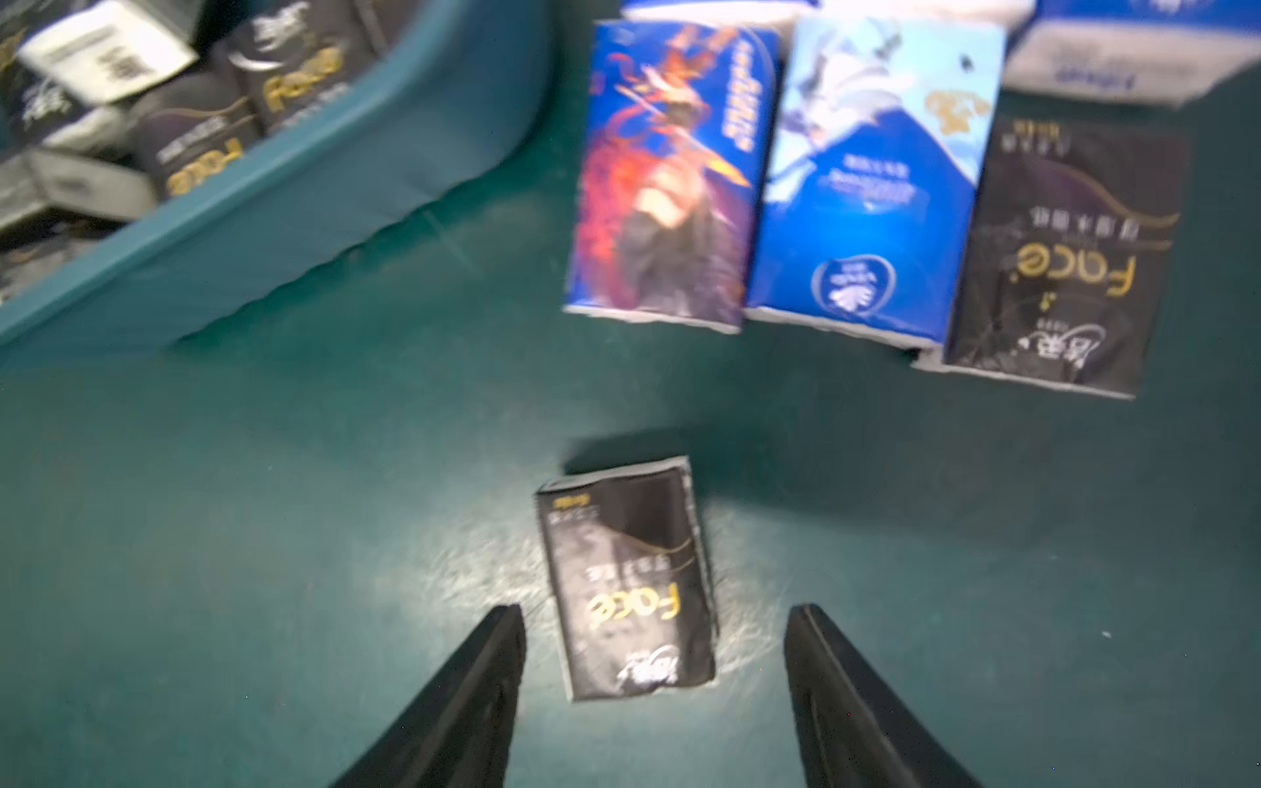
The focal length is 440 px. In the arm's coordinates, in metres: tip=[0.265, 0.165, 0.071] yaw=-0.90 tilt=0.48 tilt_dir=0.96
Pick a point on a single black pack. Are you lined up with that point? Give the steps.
Single black pack: at (631, 580)
Where the gripper would land: (654, 568)
Gap right in the picture ≈ -0.007 m
Gap up in the picture ≈ -0.004 m
Picture right, in the arm's axes = (cos(yaw), sin(yaw)) = (cos(-0.90), sin(-0.90)) = (0.622, -0.783)
Picture up, in the arm's axes = (-sin(yaw), cos(yaw)) = (0.783, 0.622)
Move = gap right · picture right + gap up · picture up = -0.007 · (0.622, -0.783) + (-0.004) · (0.783, 0.622) = (-0.007, 0.003) m
New position = tip + move = (0.265, 0.165) + (-0.007, 0.003) = (0.258, 0.168) m
Length of the move = √((-0.007)² + 0.003²) = 0.008 m
Lined up (within 0.02 m)? 0.008 < 0.02, so yes
